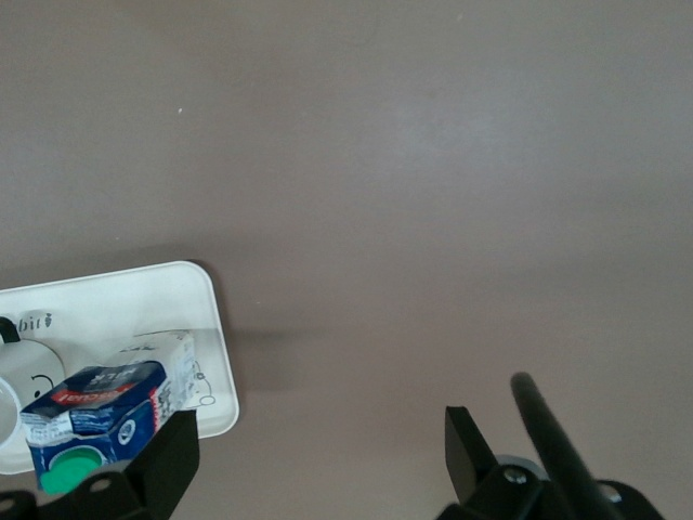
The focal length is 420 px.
In the image, to point at the milk @ column 91, row 417, up or down for the end effector? Reply in plain English.
Camera frame says down.
Current distance from fingertips to the tray @ column 207, row 324? Reply in plain English.
Estimated at 36.5 cm.
At what distance from the camera does the cup @ column 22, row 380 appear? Reply in plain English.
Somewhere near 41.9 cm.
Is the milk @ column 91, row 417 beyond where the jaws end up after a 10 cm advance along their pointing direction? Reply YES or NO.
YES
